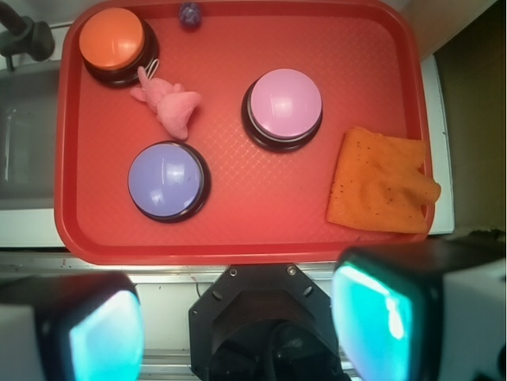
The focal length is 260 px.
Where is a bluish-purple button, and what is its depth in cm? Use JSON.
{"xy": [166, 178], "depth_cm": 25.9}
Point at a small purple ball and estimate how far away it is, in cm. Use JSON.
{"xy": [189, 13], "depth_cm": 28.3}
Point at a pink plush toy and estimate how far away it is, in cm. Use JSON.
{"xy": [169, 103], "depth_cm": 25.7}
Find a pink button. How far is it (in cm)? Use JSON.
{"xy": [285, 103], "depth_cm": 26.1}
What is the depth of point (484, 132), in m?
0.255
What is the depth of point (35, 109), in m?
0.295
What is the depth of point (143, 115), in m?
0.295
